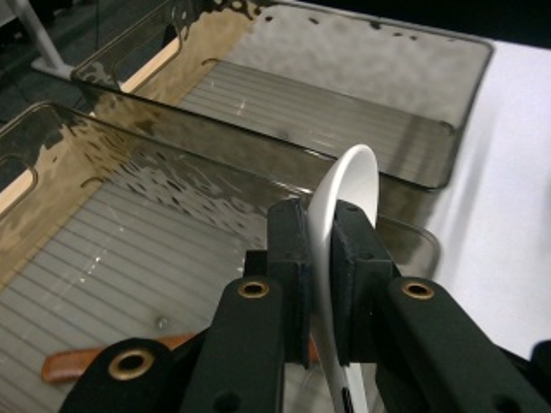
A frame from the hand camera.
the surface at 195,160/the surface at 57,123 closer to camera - the surface at 195,160
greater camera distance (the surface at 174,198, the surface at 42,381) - the surface at 174,198
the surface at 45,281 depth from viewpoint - 251 mm
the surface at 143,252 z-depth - 260 mm
